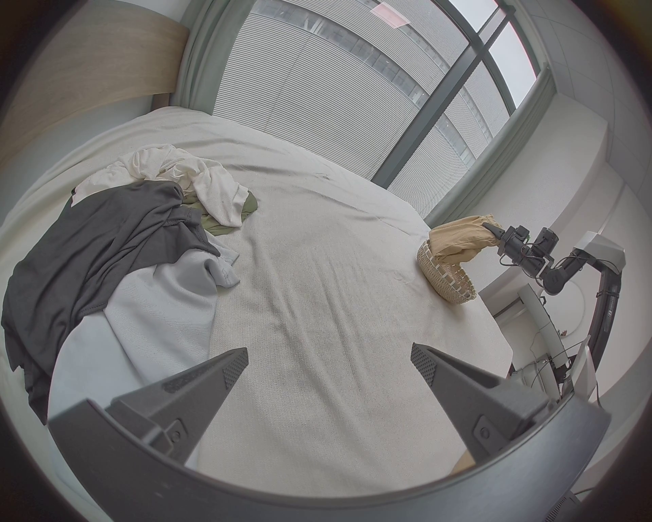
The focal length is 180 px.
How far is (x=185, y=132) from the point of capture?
0.43m

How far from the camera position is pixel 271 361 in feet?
0.62

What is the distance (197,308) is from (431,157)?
1781mm

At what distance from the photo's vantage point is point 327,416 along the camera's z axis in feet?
0.55

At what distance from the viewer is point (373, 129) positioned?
1.11 meters

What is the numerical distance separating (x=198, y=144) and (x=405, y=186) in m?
1.54

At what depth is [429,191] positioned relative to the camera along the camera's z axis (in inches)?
59.48

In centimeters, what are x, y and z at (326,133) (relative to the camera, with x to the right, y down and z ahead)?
(0.4, -90.0, 106.7)

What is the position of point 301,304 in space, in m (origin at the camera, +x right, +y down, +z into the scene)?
(-0.037, 0.065, 0.263)

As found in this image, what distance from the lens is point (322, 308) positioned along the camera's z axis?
279 mm

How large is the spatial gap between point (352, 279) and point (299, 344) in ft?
0.60

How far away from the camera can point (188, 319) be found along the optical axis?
15.5 centimetres

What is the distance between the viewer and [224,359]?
7.2cm

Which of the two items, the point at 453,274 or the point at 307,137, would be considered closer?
the point at 453,274

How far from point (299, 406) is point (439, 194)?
6.637 ft

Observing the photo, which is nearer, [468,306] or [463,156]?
[468,306]

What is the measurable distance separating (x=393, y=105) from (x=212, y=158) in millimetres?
1332

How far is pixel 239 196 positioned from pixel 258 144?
1.646 feet

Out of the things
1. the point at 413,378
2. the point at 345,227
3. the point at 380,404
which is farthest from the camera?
the point at 345,227

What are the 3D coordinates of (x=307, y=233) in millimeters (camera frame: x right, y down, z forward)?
(-41, -62, 384)

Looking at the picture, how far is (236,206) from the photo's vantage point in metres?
0.30

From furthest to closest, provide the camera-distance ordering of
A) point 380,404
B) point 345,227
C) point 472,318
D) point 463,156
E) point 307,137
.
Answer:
point 463,156 → point 307,137 → point 472,318 → point 345,227 → point 380,404

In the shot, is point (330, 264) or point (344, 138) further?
point (344, 138)
